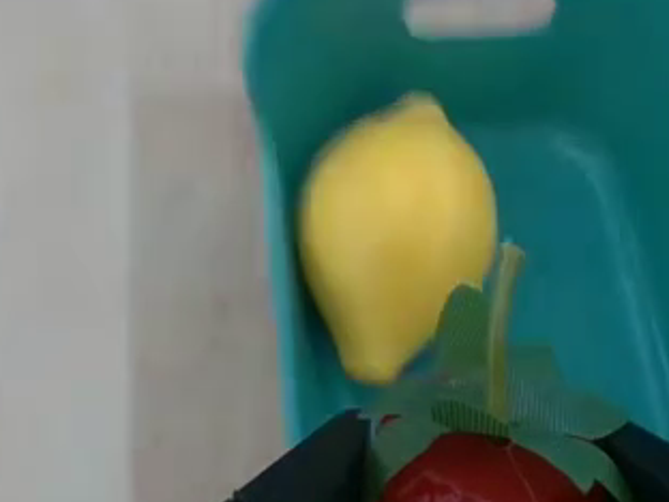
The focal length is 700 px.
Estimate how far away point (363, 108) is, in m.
0.16
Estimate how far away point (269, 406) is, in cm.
16.1
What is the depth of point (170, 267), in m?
0.17
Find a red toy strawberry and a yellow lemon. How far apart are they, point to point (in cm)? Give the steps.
Red toy strawberry: pixel (492, 473), depth: about 8.3 cm
Yellow lemon: pixel (397, 209), depth: about 13.6 cm
Difference across the image: about 4.2 cm
Depth difference = 13.6 - 8.3 = 5.3 cm
Straight-line distance = sqrt(difference across the image^2 + depth difference^2) = sqrt(4.2^2 + 5.3^2) = 6.8 cm
